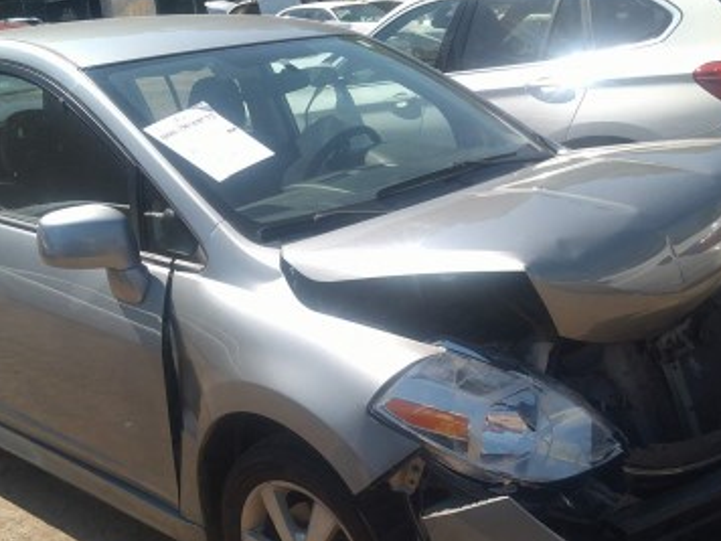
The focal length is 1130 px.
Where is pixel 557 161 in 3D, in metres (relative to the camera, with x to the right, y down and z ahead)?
(0.66, -0.36, 3.81)

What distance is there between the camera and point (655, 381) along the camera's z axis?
9.91ft

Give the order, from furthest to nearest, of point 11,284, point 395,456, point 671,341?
1. point 11,284
2. point 671,341
3. point 395,456

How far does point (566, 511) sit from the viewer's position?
2576mm

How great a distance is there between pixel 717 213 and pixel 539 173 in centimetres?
74

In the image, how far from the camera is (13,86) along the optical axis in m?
3.89

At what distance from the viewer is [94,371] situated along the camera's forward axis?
11.6ft

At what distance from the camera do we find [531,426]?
2.61m

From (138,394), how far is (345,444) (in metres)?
0.93

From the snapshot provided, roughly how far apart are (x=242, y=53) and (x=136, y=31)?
0.42 metres

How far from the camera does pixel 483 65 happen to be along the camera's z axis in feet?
21.9

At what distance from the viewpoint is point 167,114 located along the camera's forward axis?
11.7 feet

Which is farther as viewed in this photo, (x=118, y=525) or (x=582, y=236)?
(x=118, y=525)

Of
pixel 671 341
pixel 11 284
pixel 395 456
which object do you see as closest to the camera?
pixel 395 456

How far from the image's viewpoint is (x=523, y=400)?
104 inches

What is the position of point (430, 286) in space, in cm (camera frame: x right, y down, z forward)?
(17, 4, 281)

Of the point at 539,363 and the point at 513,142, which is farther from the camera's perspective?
the point at 513,142

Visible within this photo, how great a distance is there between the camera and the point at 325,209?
11.1 ft

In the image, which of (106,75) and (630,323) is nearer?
(630,323)

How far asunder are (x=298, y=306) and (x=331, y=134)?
968mm

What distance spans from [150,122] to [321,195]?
22.6 inches

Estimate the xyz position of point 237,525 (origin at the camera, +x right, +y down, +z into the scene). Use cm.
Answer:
(-35, 73, 316)

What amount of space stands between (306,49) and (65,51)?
2.80ft
